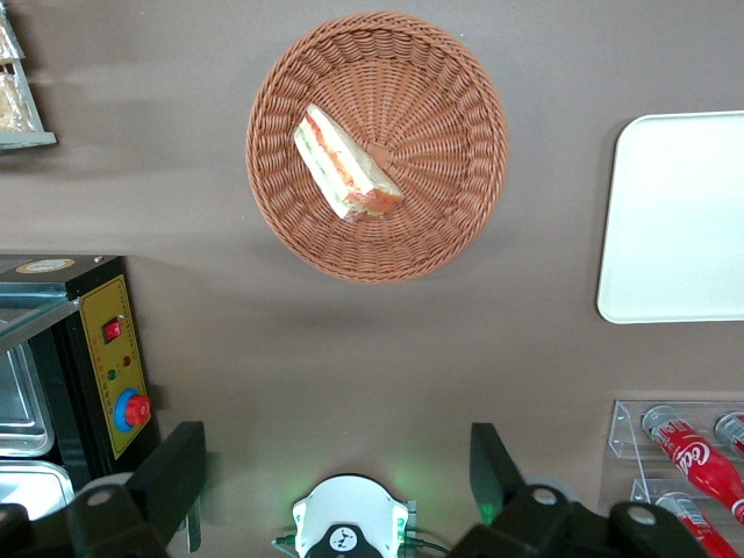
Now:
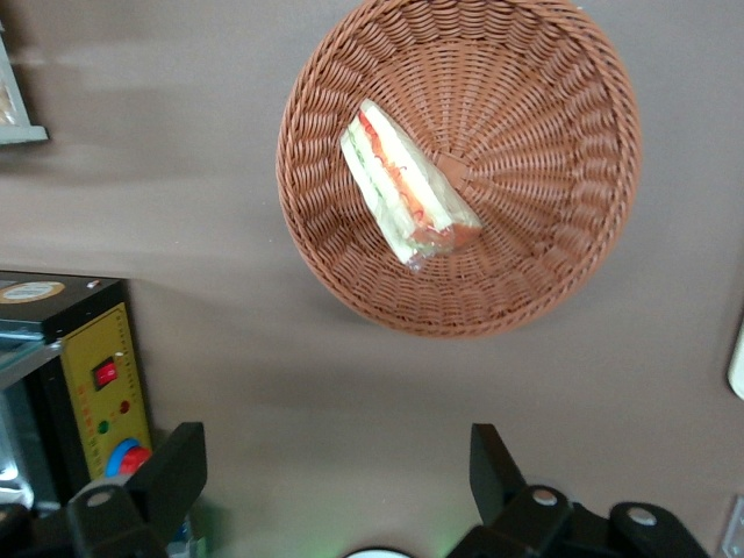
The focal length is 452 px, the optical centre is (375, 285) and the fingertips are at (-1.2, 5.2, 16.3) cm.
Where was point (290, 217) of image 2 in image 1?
[257, 195]
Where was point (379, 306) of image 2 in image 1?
[330, 261]
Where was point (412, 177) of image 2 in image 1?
[345, 158]
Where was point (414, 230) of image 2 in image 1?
[347, 194]
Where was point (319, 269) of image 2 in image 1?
[282, 234]
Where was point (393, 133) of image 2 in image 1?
[331, 127]
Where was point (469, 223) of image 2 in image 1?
[389, 191]
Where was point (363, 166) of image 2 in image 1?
[310, 153]
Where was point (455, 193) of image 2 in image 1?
[380, 171]
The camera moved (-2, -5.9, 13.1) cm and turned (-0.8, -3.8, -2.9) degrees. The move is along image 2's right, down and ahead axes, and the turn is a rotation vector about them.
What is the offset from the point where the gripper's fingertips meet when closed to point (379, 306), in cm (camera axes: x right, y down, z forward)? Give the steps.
In image 1: (330, 261)
Lens distortion: small
Without the rotation = (330, 261) rotated by (0.8, 3.8, 2.9) degrees = (362, 253)
Shift in y = 253 − 306 = -53 px
Pixels from centre = 253 − 285 = -32 px
Depth = (focal length × move down − pixels from centre × move ahead) ÷ shift = (452 × (-5.9) − (-32) × 13.1) ÷ (-53) = (-2666.8 − (-419.2)) ÷ (-53) = -2247.6 ÷ (-53) = 42.4 cm
Right of the camera = (x − centre x) × depth ÷ focal length = (379 − 375) × 42.4 ÷ 452 = 0.4 cm
Down from the camera = (y − centre y) × depth ÷ focal length = (306 − 285) × 42.4 ÷ 452 = 2.0 cm
From the fingertips = (right, down, depth) − fingertips = (0.4, 2.0, 42.4) − (-1.2, 5.2, 16.3) = (1.6, -3.2, 26.1) cm
Between the fingers? no
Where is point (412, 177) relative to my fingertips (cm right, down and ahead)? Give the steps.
In image 1: (345, 158)
Lens distortion: small
Without the rotation = (345, 158) rotated by (0.8, 3.8, 2.9) degrees = (382, 151)
Shift in x = 382 − 412 = -30 px
Pixels from centre = 382 − 375 = 7 px
Depth = (focal length × move right − pixels from centre × move ahead) ÷ shift = (452 × (-2) − 7 × 13.1) ÷ (-30) = (-904 − 91.7) ÷ (-30) = -995.7 ÷ (-30) = 33.2 cm
Right of the camera = (x − centre x) × depth ÷ focal length = (412 − 375) × 33.2 ÷ 452 = 2.7 cm
Down from the camera = (y − centre y) × depth ÷ focal length = (177 − 285) × 33.2 ÷ 452 = -7.9 cm
From the fingertips = (right, down, depth) − fingertips = (2.7, -7.9, 33.2) − (-1.2, 5.2, 16.3) = (3.9, -13.1, 16.9) cm
Between the fingers? no
